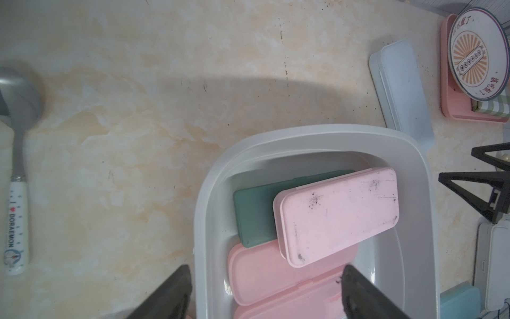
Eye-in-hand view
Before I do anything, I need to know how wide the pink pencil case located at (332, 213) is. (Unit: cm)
8.9 cm
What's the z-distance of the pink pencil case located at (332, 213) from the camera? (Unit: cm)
23.0 cm
